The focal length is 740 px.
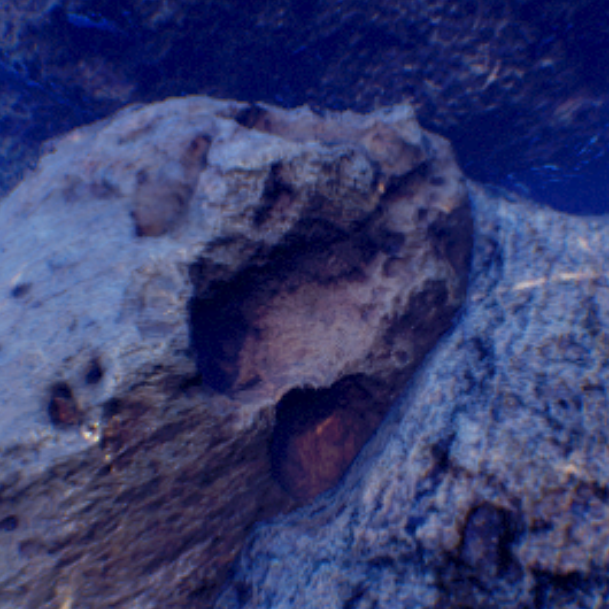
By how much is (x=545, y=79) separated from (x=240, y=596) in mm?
3264

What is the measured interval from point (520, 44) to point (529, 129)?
62cm

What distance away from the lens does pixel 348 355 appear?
3587 millimetres

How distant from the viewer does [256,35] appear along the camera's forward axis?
13.6ft

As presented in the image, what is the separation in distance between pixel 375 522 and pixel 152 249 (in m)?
1.51

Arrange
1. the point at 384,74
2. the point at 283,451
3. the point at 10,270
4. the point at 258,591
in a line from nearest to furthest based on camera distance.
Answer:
the point at 258,591 < the point at 10,270 < the point at 283,451 < the point at 384,74

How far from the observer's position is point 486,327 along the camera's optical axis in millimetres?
3457

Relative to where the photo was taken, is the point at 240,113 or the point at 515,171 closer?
the point at 240,113

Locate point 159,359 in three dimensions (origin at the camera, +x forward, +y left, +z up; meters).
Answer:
(3.00, 0.58, -0.23)

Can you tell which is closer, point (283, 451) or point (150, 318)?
point (150, 318)

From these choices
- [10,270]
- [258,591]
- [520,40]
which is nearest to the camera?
[258,591]

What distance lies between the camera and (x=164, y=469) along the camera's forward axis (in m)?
3.05

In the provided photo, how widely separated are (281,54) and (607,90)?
79.7 inches

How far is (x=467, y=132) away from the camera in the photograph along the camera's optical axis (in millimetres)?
4543

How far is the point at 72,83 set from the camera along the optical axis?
4215mm

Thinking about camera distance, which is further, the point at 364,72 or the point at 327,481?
the point at 364,72

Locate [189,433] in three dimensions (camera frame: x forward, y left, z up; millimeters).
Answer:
(3090, 481, -553)

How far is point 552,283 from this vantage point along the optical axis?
3552 mm

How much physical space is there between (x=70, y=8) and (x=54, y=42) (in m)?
0.24

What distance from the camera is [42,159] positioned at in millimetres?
4097

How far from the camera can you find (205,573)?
10.3 feet

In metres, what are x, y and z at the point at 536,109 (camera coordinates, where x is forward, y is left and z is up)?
(4.46, -1.40, 1.16)

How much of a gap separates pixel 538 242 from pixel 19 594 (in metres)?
2.91
